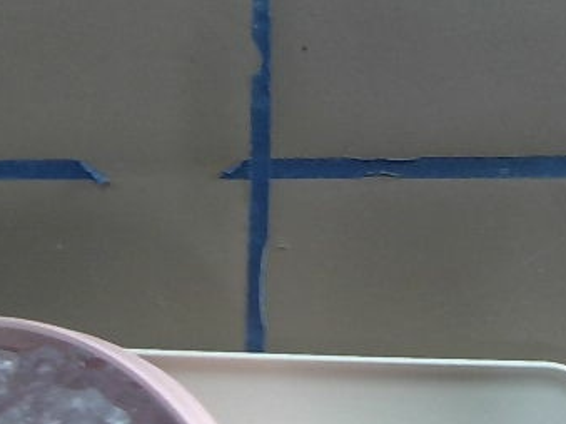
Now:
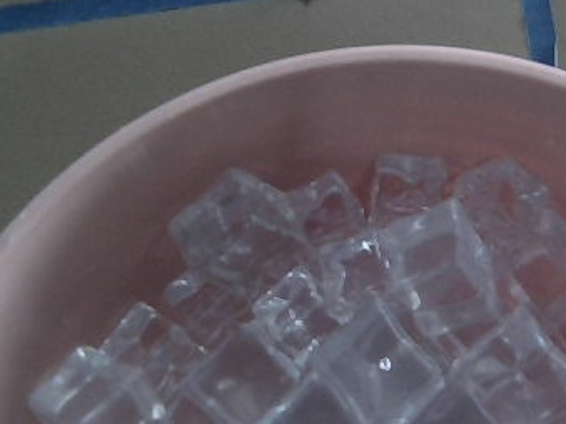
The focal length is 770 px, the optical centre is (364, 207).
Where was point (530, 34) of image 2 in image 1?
[249, 235]
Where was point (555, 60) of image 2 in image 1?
[262, 257]
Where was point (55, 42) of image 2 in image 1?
out of view
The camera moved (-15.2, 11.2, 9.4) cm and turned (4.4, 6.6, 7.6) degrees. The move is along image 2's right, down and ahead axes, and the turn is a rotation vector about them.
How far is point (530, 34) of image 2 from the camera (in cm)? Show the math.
Match in image 1: (249, 235)
Lens distortion: small
Corrected for the turn = (249, 235) rotated by (-4.4, -6.6, -7.6) degrees = (164, 317)
Parallax in x = 164 - 530 = -366 px
Pixels from centre = 164 - 364 = -200 px
Depth = (focal length × move right - pixels from centre × move ahead) / parallax = (770 × (-15.2) - (-200) × 9.4) / (-366) = (-11704 - (-1880)) / (-366) = -9824 / (-366) = 26.8 cm
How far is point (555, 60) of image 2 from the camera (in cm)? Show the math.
Match in image 1: (262, 257)
Lens distortion: small
Corrected for the turn = (262, 257) rotated by (-4.4, -6.6, -7.6) degrees = (181, 338)
Parallax in x = 181 - 555 = -374 px
Pixels from centre = 181 - 364 = -183 px
Depth = (focal length × move right - pixels from centre × move ahead) / parallax = (770 × (-15.2) - (-183) × 9.4) / (-374) = (-11704 - (-1720.2)) / (-374) = -9983.8 / (-374) = 26.7 cm
